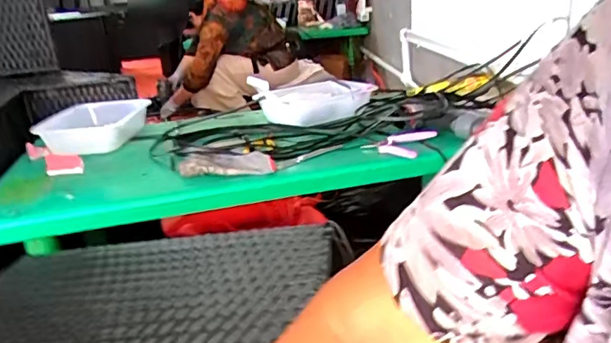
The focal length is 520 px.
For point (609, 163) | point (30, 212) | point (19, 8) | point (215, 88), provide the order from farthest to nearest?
point (215, 88) > point (19, 8) > point (30, 212) > point (609, 163)

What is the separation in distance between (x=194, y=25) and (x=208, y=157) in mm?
1591

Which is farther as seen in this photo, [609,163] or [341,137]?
[341,137]

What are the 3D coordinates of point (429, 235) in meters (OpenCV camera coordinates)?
(0.062, 0.032, 0.256)

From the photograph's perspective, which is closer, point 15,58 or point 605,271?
point 605,271

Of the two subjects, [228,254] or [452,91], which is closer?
[228,254]

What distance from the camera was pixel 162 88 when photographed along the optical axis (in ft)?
8.426

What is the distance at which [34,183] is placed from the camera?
3.302ft

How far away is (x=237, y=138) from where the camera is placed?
3.875ft

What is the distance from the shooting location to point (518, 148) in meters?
0.230

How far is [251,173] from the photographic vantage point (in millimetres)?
975

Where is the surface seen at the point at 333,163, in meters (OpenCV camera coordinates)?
(0.054, -0.016, 1.006)

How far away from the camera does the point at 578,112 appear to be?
0.208 metres

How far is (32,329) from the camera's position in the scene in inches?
23.45

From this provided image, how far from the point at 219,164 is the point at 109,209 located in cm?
21.5

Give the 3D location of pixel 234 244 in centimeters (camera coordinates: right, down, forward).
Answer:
(-10.2, 10.4, 73.3)

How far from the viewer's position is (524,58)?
1.167m

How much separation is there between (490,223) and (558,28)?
1.028 m

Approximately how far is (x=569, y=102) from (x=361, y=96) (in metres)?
1.139

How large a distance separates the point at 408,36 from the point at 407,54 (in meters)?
0.132

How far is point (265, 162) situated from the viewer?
1.002 meters

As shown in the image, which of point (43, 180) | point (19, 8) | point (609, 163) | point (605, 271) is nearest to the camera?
point (609, 163)

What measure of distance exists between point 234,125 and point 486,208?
108.4cm
